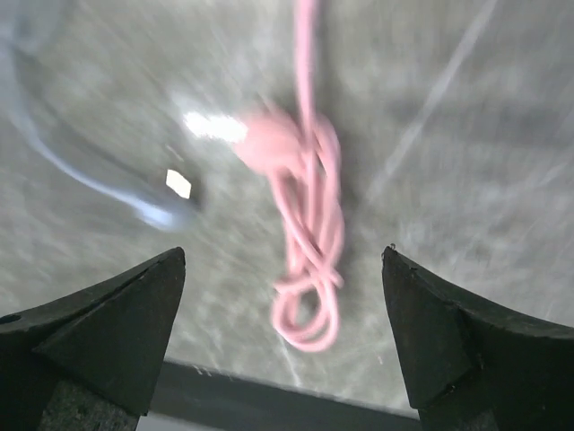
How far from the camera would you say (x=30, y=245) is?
36.0cm

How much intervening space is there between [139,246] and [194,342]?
0.409 feet

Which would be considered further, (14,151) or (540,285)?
(14,151)

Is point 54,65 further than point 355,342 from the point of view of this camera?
No

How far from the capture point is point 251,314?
0.329m

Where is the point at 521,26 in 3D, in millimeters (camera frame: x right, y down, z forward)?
(113, -93, 173)

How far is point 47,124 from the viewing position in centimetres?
27.6

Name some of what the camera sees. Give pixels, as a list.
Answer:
- bundled pink cord (309,233)

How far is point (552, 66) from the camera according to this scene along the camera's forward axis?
0.178 meters

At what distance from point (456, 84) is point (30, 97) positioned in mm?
301

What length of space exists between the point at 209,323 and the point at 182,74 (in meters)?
0.235

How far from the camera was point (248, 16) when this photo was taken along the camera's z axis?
20.1cm

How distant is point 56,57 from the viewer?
0.244m

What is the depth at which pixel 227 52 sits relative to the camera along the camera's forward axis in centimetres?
21.4

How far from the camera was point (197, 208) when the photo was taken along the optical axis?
0.921 ft

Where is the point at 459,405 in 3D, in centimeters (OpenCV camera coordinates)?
(3.7, 4.3, 7.8)

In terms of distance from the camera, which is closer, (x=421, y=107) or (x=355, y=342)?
(x=421, y=107)

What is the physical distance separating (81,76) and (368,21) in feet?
0.656
